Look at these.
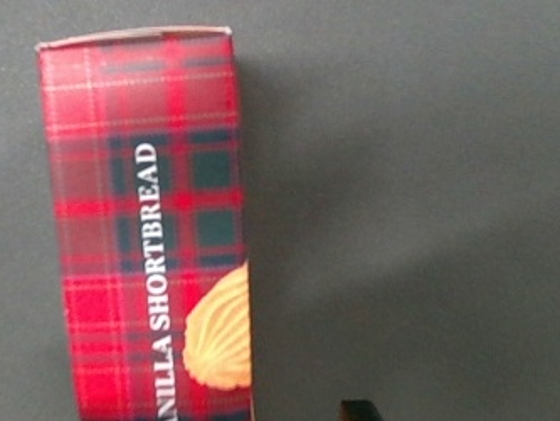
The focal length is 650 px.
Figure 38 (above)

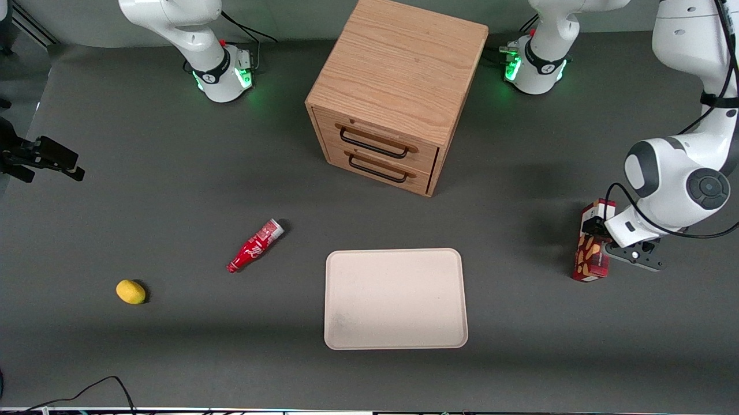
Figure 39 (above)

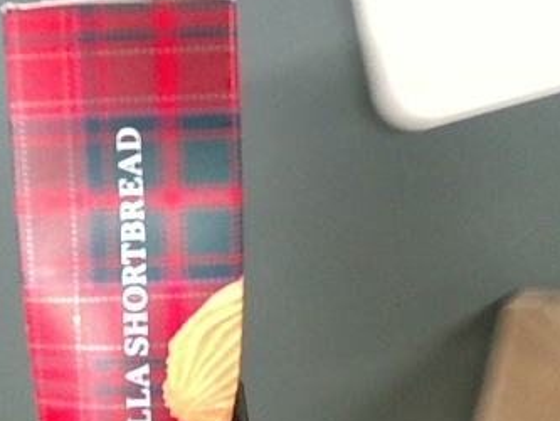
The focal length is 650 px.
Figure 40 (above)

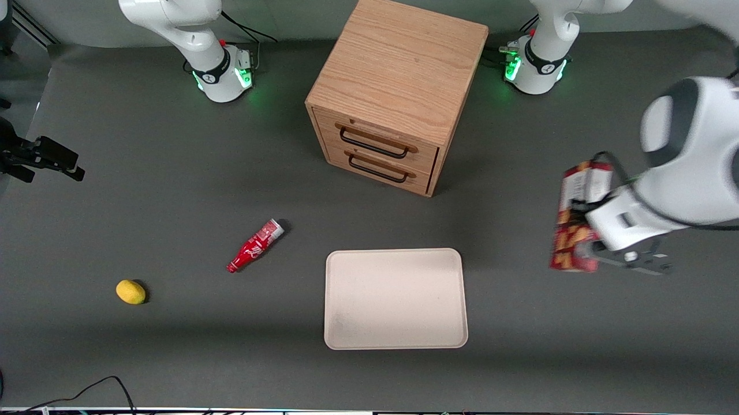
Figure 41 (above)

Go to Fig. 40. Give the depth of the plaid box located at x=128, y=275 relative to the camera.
~11.2 centimeters
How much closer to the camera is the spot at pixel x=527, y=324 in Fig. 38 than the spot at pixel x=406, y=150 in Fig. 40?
24.8 centimeters
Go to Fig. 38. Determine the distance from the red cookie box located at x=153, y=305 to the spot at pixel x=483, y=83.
~15.1 centimeters
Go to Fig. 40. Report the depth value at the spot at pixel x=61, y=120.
~10.7 centimeters
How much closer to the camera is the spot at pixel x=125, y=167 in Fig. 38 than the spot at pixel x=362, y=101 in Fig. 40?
35.0 centimeters
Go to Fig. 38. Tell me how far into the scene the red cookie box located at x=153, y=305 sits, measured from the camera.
~13.6 centimeters
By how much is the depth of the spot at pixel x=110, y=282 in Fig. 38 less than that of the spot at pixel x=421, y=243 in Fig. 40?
38.7 centimeters
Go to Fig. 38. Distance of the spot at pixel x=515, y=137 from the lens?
~23.8 centimeters
